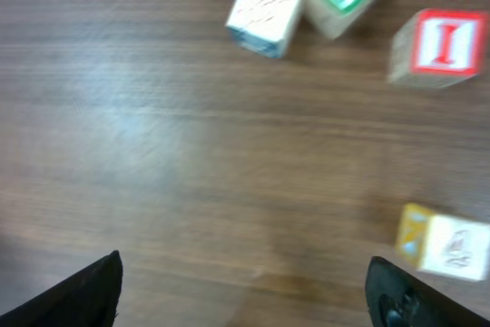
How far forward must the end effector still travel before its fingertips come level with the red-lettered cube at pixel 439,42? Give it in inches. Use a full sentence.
The fingertips would come level with the red-lettered cube at pixel 439,42 after a forward move of 3.1 inches.

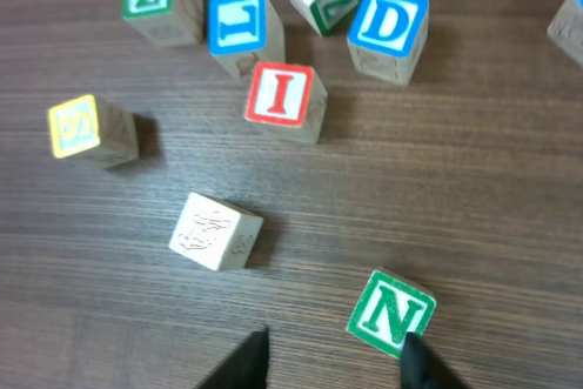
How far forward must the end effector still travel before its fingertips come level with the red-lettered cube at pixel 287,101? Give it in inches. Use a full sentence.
The fingertips would come level with the red-lettered cube at pixel 287,101 after a forward move of 4.4 inches.

